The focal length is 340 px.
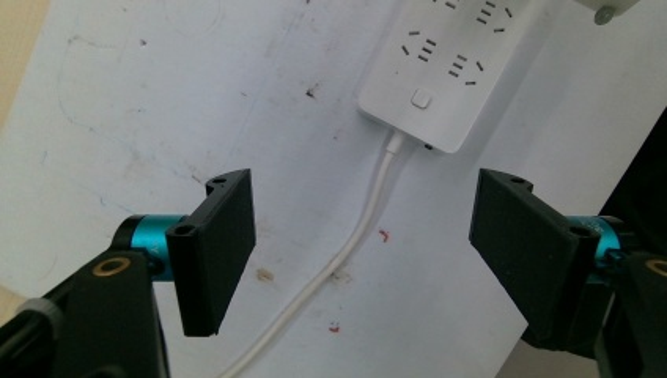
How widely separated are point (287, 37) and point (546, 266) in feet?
0.880

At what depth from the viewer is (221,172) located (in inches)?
11.84

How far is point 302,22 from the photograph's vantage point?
0.929 feet

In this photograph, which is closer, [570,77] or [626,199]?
[570,77]

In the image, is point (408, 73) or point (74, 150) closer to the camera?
point (408, 73)

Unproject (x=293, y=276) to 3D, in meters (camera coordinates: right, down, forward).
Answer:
(-0.036, 0.077, 0.302)

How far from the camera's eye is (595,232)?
0.072 m

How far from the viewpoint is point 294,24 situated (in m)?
0.284

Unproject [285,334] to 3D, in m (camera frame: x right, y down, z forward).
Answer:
(-0.044, 0.131, 0.308)

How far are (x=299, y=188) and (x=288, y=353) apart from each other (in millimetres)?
151

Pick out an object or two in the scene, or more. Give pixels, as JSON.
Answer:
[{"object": "cable", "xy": [370, 213]}]

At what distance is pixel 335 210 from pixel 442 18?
0.169 m

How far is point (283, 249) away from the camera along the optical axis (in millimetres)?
301

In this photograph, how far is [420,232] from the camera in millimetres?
290

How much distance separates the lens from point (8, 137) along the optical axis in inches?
12.47

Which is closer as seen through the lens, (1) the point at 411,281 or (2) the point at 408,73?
(2) the point at 408,73

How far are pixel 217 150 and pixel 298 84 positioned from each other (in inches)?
3.56

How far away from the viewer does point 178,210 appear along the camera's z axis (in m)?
0.307
